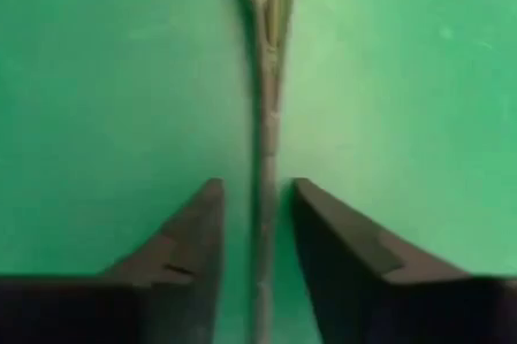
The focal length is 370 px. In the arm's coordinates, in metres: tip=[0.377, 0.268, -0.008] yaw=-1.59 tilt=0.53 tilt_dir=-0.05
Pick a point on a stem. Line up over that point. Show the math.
Stem: at (266, 68)
Spot straight below the gripper: (259, 200)
Gap right in the picture ≈ 0.001 m
Gap up in the picture ≈ 0.035 m
Picture right, in the arm's axes = (cos(yaw), sin(yaw)) = (cos(-1.59), sin(-1.59)) = (-0.019, -1.000)
Picture up, in the arm's axes = (-sin(yaw), cos(yaw)) = (1.000, -0.019)
Move = gap right * picture right + gap up * picture up = 0.001 * (-0.019, -1.000) + 0.035 * (1.000, -0.019) = (0.035, -0.002) m
Target = tip + move = (0.377, 0.268) + (0.035, -0.002) = (0.412, 0.266) m
Length of the move = sqrt(0.035^2 + (-0.002)^2) = 0.035 m
Lined up before the move (within 0.02 m)? 0.035 >= 0.02, so no
